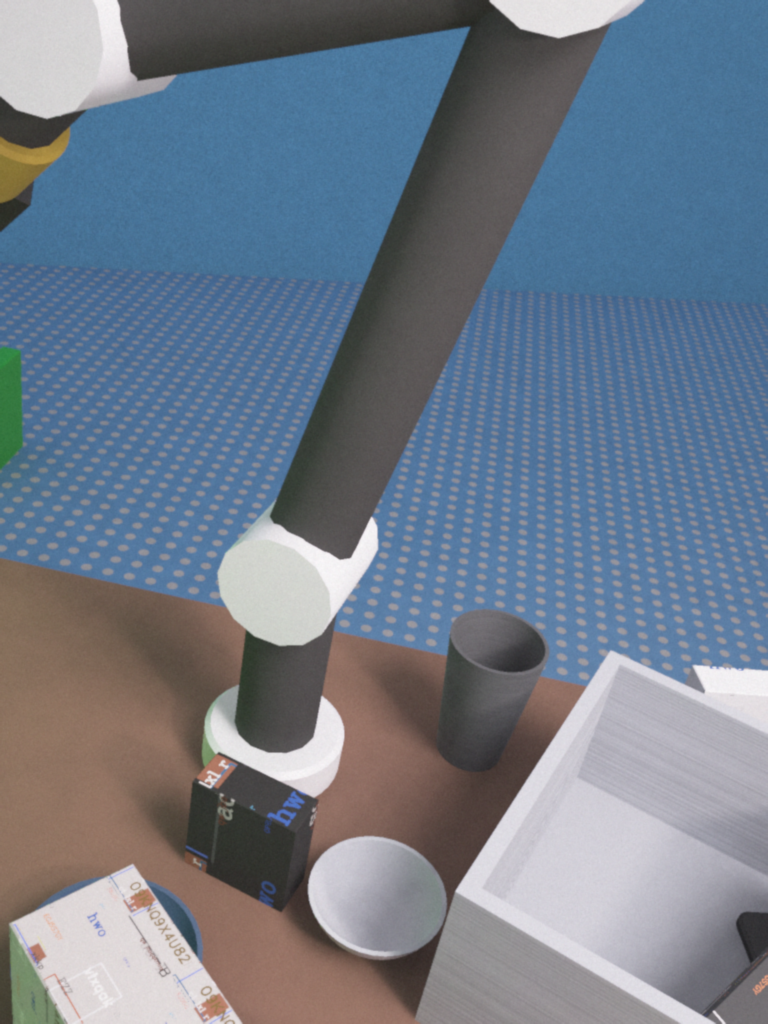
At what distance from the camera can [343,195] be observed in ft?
13.12

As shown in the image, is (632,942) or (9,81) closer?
(9,81)

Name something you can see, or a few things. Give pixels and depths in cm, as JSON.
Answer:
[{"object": "cup", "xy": [483, 691], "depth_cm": 74.4}, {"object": "box", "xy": [249, 830], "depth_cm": 64.2}]

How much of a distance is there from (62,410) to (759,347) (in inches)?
114.38

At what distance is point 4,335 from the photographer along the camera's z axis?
10.752 ft

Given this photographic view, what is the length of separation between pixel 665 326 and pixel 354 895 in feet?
13.26

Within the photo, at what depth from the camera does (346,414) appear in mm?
584

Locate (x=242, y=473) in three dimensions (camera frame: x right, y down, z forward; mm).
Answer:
(-385, -105, 2819)

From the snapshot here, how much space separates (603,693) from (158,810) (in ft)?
1.05

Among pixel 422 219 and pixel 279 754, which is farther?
pixel 279 754

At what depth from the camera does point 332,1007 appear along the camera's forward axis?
0.62 meters

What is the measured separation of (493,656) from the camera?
80.9 centimetres

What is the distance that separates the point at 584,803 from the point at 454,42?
3.59 m

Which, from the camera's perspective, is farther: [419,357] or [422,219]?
[419,357]

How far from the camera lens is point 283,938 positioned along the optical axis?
2.135 ft

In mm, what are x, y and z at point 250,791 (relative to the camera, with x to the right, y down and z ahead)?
(-83, 174, 644)

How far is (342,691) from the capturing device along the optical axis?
850mm

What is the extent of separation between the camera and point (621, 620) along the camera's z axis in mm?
2539
